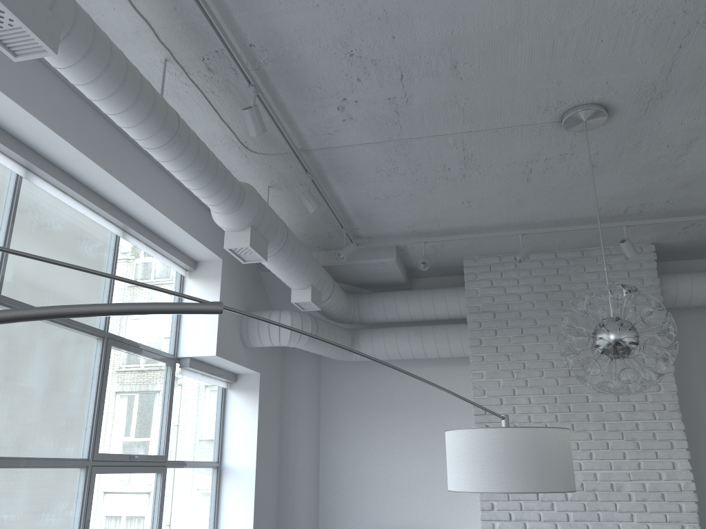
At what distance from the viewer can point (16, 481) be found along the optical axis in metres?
18.3

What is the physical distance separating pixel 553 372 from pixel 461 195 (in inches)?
73.7

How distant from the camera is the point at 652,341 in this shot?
2.80m

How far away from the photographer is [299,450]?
5.87 meters

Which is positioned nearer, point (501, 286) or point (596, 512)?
point (596, 512)

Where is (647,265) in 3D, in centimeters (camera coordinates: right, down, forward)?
(257, 1, 534)

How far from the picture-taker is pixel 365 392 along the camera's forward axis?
614cm

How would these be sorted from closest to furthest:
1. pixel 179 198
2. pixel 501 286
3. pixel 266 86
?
pixel 266 86 < pixel 179 198 < pixel 501 286

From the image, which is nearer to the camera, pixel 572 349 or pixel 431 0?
pixel 431 0

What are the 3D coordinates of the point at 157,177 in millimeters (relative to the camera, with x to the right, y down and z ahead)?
(-1273, -568, 3982)

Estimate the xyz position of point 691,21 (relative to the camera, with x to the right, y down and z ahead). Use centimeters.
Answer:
(151, -108, 272)

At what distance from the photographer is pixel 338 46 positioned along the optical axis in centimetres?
287

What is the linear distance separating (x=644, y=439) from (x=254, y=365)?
10.8ft

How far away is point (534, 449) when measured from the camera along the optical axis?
196 centimetres

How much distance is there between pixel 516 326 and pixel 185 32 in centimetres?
381

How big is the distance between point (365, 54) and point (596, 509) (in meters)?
3.98

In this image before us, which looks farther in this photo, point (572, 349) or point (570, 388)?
point (570, 388)

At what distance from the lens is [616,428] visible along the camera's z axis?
5.00m

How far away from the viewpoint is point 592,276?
17.8ft

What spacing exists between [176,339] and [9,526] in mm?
17497

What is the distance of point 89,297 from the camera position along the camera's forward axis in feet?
71.9

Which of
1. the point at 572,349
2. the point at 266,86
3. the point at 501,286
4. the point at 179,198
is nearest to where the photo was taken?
the point at 572,349

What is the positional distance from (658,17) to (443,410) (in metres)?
4.11
